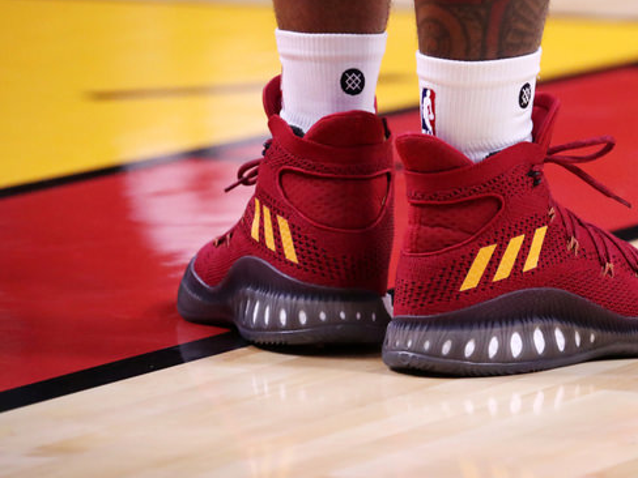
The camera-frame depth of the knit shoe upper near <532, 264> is 1886 mm.
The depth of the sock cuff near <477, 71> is 1851 mm.
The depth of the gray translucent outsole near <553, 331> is 1891 mm.
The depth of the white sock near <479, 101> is 1858 mm.
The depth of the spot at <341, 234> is 1938 mm.
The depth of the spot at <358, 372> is 1892 mm.
